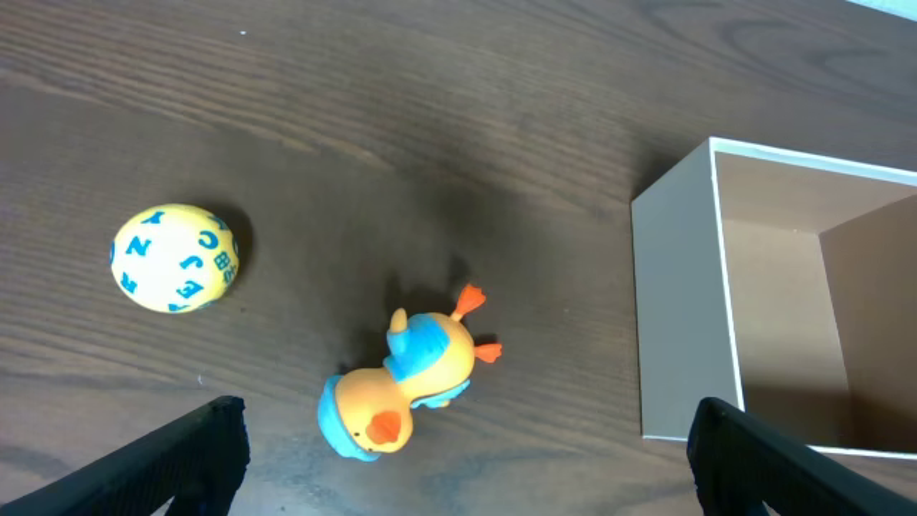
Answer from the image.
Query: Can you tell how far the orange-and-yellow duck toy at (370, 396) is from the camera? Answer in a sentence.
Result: Looking through the camera, the orange-and-yellow duck toy is about 10.2 inches away.
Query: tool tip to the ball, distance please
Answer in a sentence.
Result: The distance separating the ball from the fingertips is 8.9 inches.
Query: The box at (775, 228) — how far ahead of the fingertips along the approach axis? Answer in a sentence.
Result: To be level with the box, the gripper must still advance 12.0 inches.
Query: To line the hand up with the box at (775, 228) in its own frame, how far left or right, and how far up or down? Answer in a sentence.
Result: The alignment correction needed for the box at (775, 228) in gripper coordinates is 10.7 inches right and 3.2 inches down.
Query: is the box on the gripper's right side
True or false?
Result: true
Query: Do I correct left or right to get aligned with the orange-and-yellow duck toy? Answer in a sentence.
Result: To line up with the orange-and-yellow duck toy, the gripper must shift left.
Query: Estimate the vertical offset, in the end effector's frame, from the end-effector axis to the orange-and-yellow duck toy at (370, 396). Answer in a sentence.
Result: In the tool frame, the vertical correction needed to align with the orange-and-yellow duck toy at (370, 396) is 4.4 inches down.
